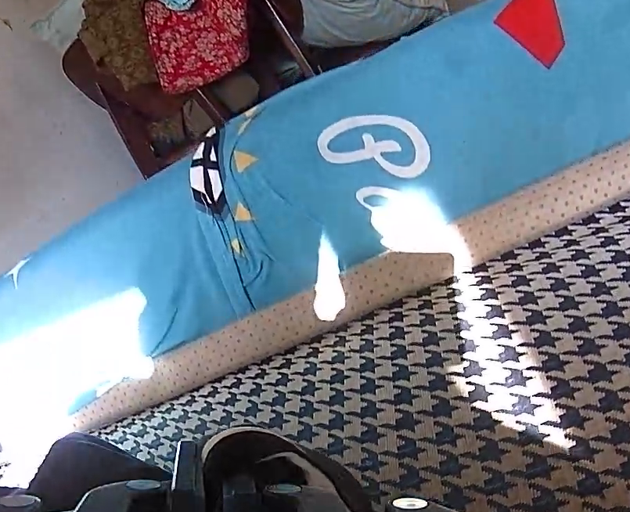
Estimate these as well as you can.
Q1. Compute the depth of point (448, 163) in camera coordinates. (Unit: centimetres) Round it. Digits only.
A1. 45

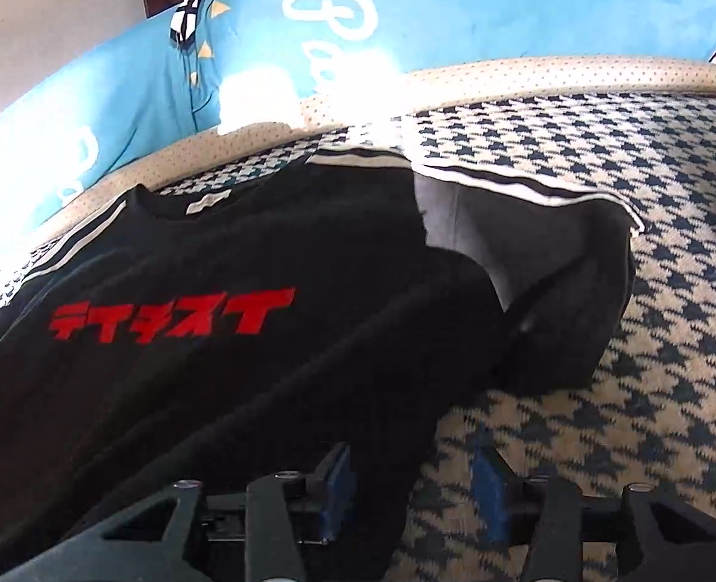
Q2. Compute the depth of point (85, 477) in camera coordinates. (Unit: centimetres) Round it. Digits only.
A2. 22

